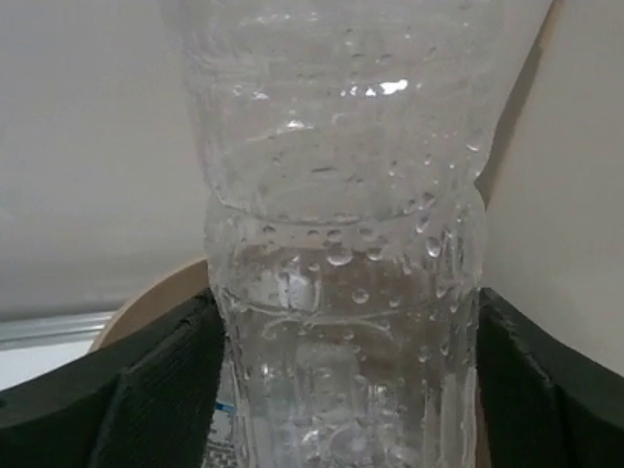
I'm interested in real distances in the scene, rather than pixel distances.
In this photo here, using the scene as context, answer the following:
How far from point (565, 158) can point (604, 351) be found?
174 mm

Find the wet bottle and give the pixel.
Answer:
(337, 228)

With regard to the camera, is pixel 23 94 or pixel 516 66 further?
pixel 516 66

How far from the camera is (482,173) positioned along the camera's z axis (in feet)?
2.161

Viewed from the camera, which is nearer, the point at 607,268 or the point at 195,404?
the point at 195,404

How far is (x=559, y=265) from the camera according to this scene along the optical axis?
54.2 cm

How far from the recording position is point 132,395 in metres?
0.096

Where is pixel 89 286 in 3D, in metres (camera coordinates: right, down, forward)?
(-0.220, 0.053, 0.621)

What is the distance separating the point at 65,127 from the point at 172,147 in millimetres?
85

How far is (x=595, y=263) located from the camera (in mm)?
496

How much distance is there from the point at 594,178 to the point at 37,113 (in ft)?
1.492

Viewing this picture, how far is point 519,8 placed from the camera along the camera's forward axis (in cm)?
51.6

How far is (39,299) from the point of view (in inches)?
24.22

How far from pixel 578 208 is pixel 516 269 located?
0.394 ft

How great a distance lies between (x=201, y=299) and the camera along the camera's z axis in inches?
5.54

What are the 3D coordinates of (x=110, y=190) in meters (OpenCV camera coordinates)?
(-0.177, -0.039, 0.551)

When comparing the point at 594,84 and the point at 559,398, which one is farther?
the point at 594,84

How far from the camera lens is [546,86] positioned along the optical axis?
1.767ft
